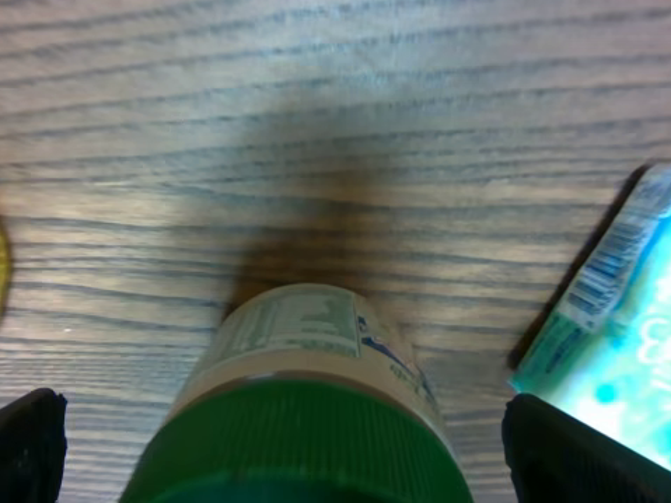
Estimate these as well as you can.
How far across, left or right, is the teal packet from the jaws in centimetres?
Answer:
right: 8.4
